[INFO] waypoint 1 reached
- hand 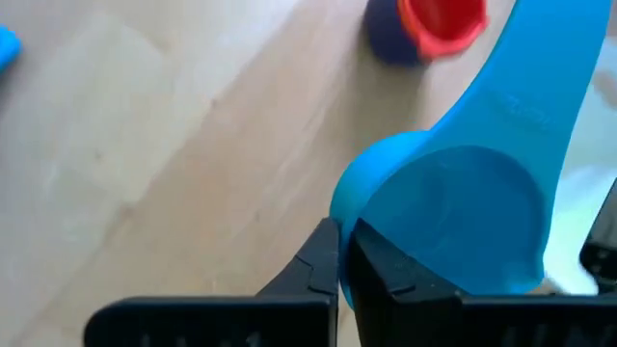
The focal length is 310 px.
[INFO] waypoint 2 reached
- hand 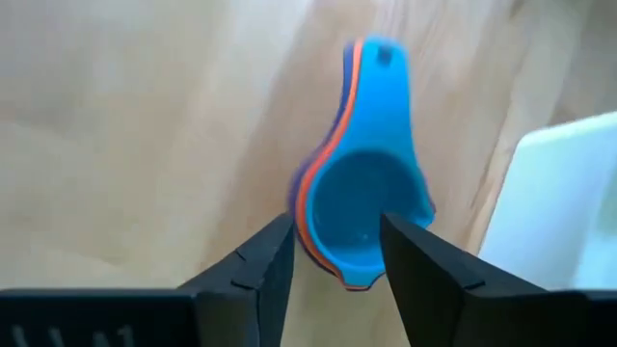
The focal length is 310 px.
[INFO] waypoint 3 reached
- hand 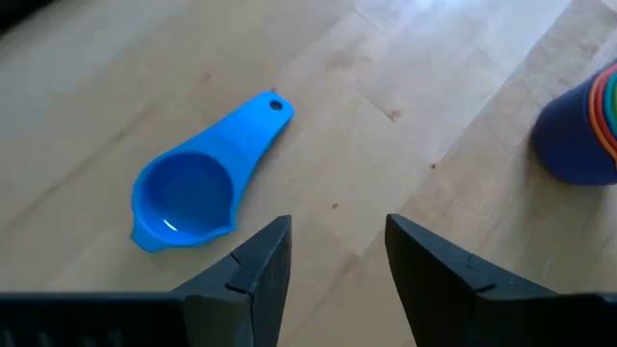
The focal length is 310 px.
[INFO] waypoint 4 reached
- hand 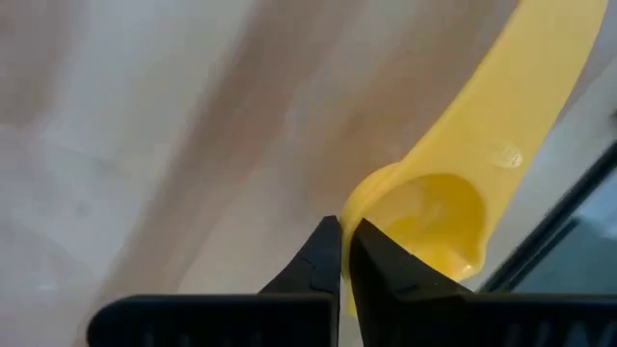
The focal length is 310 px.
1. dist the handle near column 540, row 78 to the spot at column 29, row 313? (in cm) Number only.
21.9
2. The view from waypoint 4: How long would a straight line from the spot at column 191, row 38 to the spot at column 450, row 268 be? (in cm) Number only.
12.3
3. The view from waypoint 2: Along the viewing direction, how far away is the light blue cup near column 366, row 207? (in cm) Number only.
19.2
